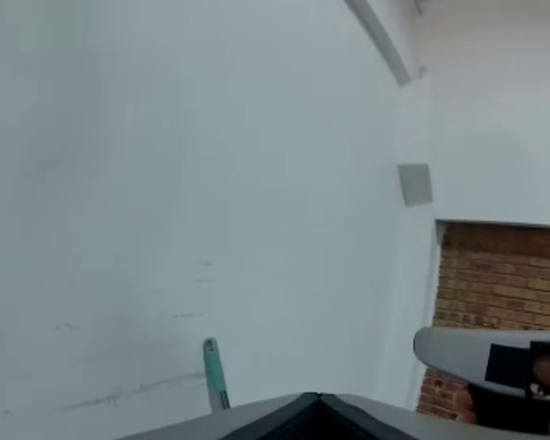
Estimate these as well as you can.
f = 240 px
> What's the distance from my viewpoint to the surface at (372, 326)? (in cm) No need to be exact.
It's 83 cm away.
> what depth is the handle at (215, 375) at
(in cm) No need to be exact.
Estimated at 37 cm.
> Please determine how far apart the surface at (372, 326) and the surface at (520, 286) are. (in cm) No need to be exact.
74 cm
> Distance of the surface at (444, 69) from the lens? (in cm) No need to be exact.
Estimated at 105 cm.
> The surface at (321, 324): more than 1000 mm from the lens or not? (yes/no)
No
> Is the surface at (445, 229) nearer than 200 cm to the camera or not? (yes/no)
Yes
